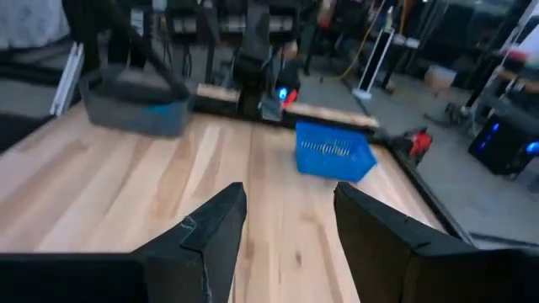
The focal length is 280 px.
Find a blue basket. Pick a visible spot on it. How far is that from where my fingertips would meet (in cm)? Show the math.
Where the fingertips would meet: at (294, 196), depth ≈ 10.9 cm
Blue basket: at (345, 165), depth ≈ 51.2 cm
Ahead = object depth - fingertip depth = 51.2 - 10.9 = 40.3 cm
Right of the fingertips ≈ 13.4 cm
Down from the fingertips ≈ 1.1 cm
Total distance = √(ahead² + right² + down²) = √(40.3² + 13.4² + 1.1²) = 42.5 cm
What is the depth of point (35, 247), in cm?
29.9
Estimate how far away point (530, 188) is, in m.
2.513
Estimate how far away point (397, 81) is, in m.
4.889
